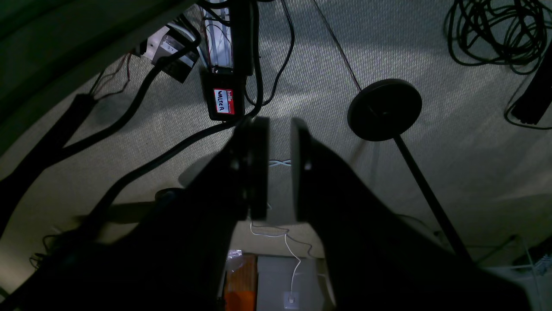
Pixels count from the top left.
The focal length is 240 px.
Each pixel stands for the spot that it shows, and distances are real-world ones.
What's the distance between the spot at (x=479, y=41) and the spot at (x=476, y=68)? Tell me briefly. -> Looks like 69 mm.
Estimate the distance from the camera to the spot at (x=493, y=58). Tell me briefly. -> 558 mm from the camera.
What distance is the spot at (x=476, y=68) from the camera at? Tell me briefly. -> Around 575 mm.
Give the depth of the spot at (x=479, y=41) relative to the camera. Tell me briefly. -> The spot at (x=479, y=41) sits about 534 mm away.
